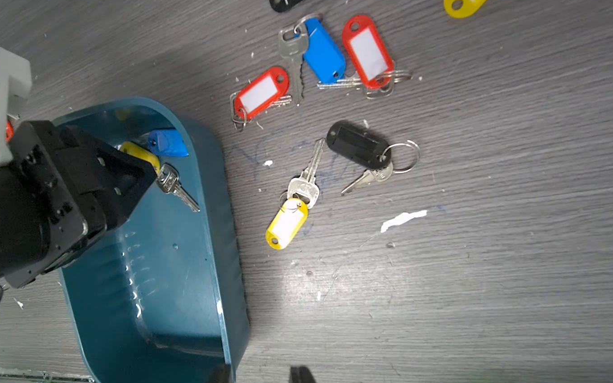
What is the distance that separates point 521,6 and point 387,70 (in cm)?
7.9

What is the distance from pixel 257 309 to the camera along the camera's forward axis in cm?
28.3

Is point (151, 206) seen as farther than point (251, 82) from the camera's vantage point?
Yes

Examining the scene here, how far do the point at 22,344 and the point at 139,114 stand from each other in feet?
1.494

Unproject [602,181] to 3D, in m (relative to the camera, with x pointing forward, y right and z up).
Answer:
(0.208, 0.177, 0.005)

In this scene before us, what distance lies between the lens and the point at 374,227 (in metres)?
0.244

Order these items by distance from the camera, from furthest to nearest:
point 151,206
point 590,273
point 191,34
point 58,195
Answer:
point 151,206 → point 191,34 → point 590,273 → point 58,195

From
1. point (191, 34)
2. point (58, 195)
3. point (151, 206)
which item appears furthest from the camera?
point (151, 206)

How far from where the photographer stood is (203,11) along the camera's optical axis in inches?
9.86

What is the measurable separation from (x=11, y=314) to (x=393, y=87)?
1.935 feet

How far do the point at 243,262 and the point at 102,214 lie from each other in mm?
142

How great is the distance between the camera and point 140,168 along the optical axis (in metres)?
0.213

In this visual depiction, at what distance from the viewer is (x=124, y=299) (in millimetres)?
299

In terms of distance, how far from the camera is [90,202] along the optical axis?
15.3 centimetres

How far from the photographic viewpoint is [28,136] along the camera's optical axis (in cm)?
14.4

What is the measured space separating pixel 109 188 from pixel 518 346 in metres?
0.297

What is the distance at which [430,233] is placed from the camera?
23.6 centimetres

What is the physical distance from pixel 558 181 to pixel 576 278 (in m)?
0.061

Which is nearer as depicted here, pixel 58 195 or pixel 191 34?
pixel 58 195

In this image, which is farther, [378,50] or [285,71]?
[285,71]

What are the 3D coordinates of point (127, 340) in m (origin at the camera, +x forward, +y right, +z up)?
(0.293, -0.190, -0.148)

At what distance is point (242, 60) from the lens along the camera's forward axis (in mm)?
249

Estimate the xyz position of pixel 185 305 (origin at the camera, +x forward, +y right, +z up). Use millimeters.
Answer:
(298, -127, -111)
